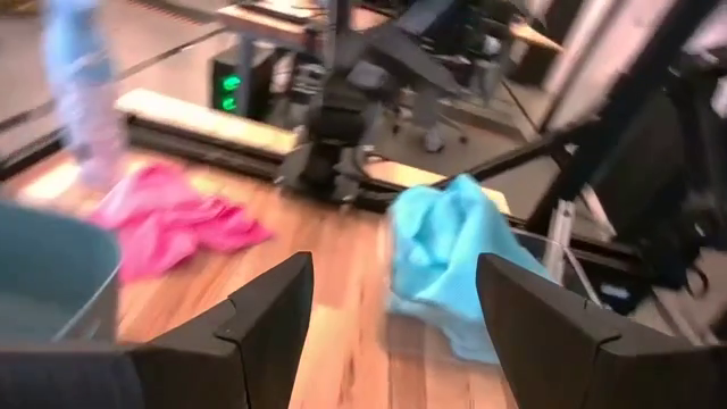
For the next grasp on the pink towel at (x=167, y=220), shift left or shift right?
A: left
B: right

A: left

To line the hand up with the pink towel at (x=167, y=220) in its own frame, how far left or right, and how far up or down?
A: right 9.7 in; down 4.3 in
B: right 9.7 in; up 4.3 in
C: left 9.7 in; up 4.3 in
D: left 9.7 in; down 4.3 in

D: left 9.7 in; down 4.3 in

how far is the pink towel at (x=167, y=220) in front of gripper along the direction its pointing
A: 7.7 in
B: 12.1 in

B: 12.1 in

